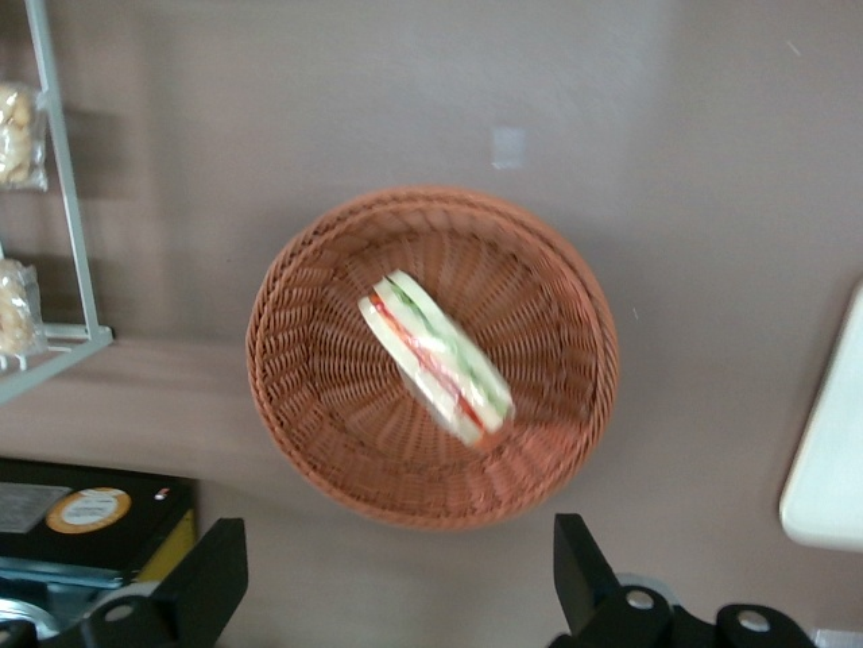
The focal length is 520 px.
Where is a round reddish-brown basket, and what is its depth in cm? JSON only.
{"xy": [310, 446], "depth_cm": 46.0}
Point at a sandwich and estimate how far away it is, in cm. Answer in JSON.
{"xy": [434, 357], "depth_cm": 37.5}
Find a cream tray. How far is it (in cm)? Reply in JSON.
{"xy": [825, 473], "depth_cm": 48.5}
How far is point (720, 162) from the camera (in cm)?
41.0
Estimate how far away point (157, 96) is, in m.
0.419
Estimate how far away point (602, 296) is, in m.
0.390
